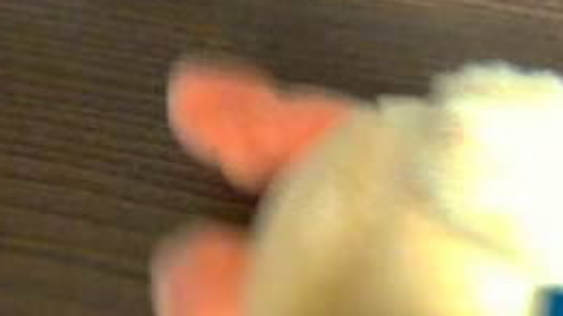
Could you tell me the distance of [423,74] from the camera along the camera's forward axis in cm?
16.6

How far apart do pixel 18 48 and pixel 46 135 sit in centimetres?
2.4

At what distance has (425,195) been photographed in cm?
9.2

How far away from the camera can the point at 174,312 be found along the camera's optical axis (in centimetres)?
14.6

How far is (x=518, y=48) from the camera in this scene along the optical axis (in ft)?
0.544

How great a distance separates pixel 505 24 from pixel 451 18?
0.043 ft

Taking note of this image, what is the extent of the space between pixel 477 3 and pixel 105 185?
3.88 inches

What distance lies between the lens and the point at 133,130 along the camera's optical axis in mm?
170

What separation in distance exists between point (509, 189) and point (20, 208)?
0.391 feet

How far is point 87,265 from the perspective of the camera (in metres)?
0.161

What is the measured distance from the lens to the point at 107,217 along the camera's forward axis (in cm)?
16.4

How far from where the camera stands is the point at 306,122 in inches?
5.35

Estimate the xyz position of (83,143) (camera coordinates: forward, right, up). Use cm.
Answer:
(17.1, -4.5, 0.3)

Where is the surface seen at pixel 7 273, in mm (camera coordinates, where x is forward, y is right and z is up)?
(162, -60, -26)

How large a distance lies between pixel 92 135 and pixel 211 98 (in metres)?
0.042

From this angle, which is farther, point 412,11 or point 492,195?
point 412,11

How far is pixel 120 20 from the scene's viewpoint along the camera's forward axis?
18.0 centimetres

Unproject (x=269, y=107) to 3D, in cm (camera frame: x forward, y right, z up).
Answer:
(14.0, -0.2, 1.0)

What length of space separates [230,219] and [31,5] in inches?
2.98
